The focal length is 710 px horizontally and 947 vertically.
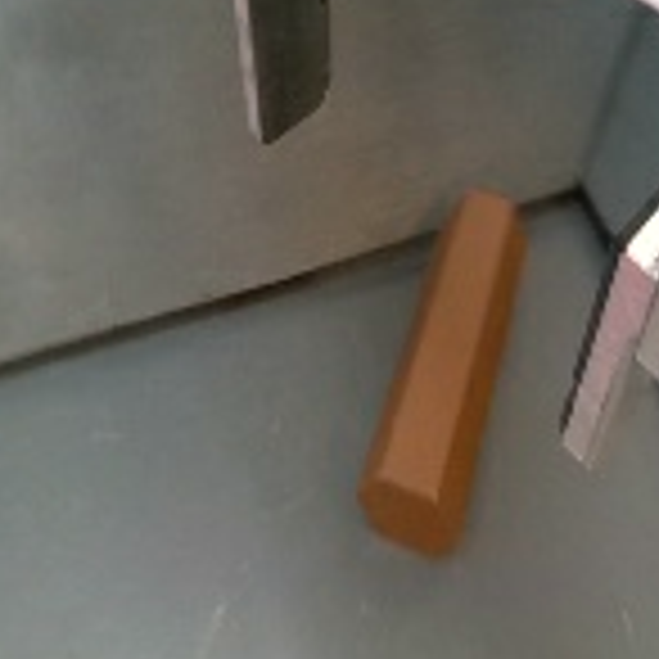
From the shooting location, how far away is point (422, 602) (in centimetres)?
21.5

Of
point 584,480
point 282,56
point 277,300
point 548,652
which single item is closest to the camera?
point 282,56

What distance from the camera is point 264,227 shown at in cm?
26.8

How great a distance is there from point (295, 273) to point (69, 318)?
0.082 m

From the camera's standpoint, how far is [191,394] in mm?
256

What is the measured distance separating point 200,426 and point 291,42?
12.1 centimetres

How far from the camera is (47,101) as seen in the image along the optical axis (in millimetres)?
250

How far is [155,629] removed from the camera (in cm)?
21.4

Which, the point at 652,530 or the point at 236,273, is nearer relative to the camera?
the point at 652,530

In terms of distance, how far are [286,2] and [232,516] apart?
0.127 meters

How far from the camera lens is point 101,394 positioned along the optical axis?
0.843 feet

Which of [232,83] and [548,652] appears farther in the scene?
[232,83]

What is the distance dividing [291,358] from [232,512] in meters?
0.051

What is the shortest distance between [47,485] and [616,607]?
0.187m

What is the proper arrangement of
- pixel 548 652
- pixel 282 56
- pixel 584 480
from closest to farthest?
pixel 282 56 → pixel 548 652 → pixel 584 480

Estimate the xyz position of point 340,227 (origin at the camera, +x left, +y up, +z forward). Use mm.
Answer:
(-5, 29, 274)

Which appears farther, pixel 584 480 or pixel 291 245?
pixel 291 245

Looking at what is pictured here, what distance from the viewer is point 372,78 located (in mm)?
270

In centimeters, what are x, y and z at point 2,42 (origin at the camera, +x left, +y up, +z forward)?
(10.8, 7.1, 24.6)

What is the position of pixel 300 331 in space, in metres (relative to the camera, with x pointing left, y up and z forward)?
(0.011, -0.001, 0.269)

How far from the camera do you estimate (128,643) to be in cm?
21.2

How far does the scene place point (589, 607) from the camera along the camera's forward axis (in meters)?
0.213

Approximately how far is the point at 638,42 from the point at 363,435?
0.169 meters
